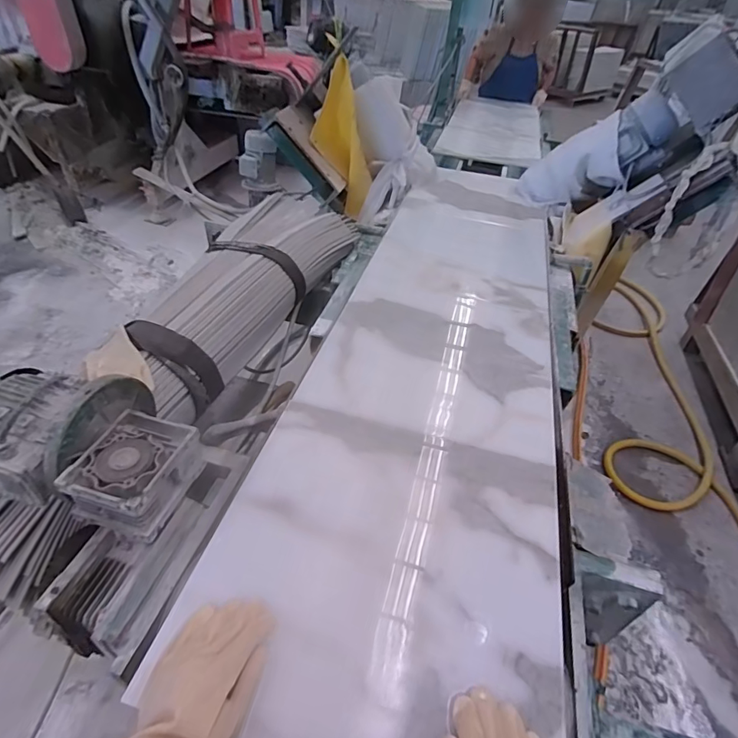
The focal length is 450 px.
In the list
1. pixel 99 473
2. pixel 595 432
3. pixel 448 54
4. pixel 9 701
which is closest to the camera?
pixel 99 473

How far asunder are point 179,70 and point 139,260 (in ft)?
3.125

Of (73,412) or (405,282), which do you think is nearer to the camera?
(73,412)

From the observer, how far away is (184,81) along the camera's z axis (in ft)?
7.541

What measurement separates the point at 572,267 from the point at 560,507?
2.945ft

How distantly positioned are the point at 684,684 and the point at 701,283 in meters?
1.743

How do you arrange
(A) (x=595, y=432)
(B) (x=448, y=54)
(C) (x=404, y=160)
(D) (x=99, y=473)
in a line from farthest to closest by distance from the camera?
(B) (x=448, y=54), (A) (x=595, y=432), (C) (x=404, y=160), (D) (x=99, y=473)

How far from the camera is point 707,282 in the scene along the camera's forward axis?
211.9 centimetres

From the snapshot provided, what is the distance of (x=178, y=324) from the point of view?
3.339 ft

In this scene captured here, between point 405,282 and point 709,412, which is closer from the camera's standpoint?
point 405,282

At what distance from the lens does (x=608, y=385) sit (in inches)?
79.74

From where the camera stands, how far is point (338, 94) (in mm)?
1409

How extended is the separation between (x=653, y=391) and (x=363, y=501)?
185.9cm

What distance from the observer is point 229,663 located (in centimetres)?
45.9

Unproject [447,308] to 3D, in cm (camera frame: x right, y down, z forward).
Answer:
(18.0, -13.9, 104.8)

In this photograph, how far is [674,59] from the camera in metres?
1.150

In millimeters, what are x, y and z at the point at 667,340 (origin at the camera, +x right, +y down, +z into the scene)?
(1475, -140, 2247)

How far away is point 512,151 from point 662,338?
1.193 meters

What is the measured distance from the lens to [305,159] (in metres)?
1.496

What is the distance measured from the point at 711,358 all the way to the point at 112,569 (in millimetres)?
2272

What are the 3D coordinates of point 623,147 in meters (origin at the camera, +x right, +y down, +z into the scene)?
(0.737, -0.641, 1.322)

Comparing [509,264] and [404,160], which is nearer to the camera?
[509,264]

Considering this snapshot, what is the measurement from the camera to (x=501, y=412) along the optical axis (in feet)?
2.629
